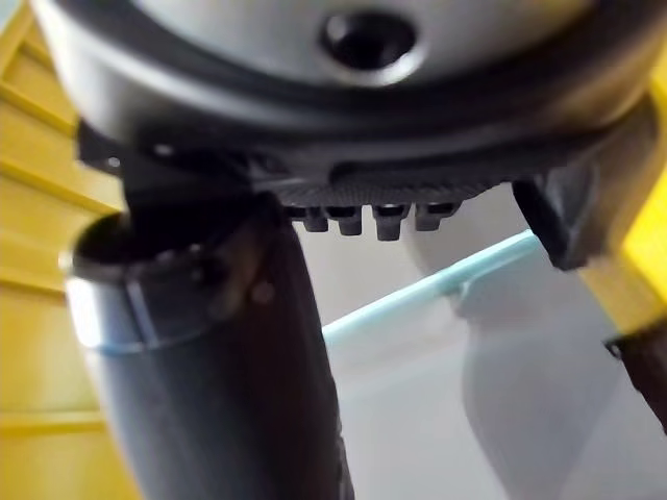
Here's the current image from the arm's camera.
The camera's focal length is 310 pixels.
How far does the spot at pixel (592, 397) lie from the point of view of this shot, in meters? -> It's about 0.173 meters away.
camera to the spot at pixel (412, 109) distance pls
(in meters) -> I'd say 0.052 meters.
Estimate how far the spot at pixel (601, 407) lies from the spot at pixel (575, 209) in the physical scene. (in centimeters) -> About 12.4 centimeters.
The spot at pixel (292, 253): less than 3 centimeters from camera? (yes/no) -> no
